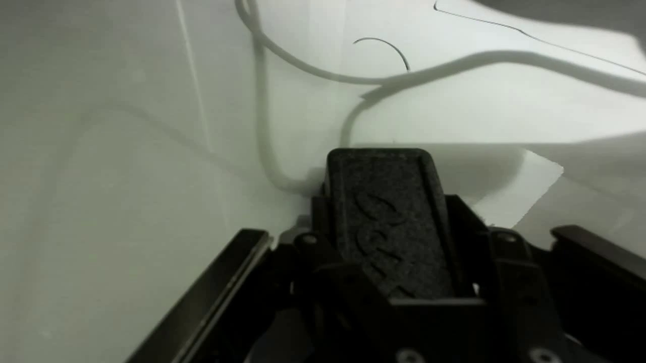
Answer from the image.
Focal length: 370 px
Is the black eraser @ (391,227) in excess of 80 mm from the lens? yes
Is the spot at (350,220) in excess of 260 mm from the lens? no
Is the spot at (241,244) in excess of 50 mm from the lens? yes
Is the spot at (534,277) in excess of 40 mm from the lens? yes
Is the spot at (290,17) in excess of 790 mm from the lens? no
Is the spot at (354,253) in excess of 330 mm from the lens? no
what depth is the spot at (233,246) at 116 mm
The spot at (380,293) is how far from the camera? 90 mm
